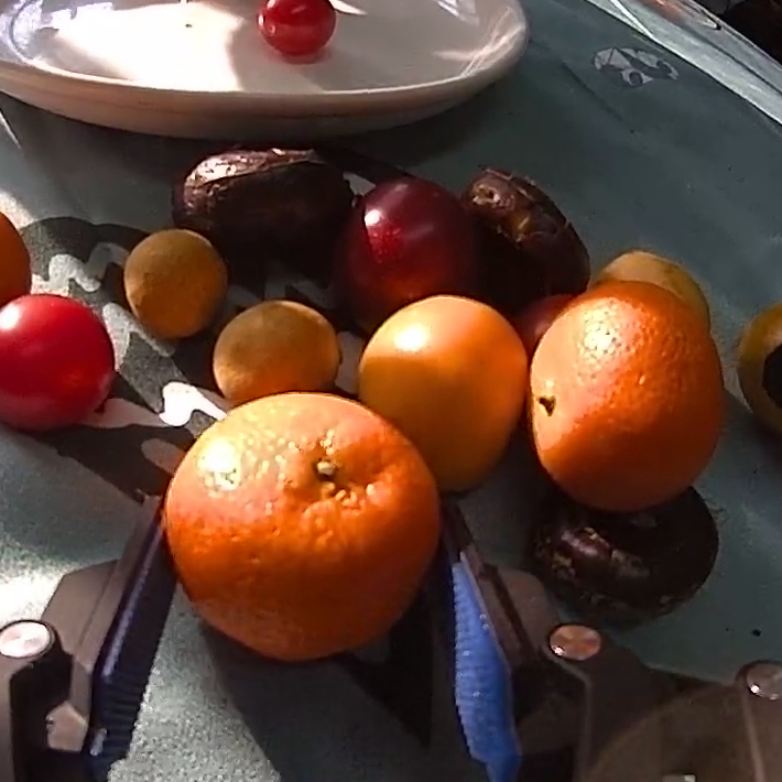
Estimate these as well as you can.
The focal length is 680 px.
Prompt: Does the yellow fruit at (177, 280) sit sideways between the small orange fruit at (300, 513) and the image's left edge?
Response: yes

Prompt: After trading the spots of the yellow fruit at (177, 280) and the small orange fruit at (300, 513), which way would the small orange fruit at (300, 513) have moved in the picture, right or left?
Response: left

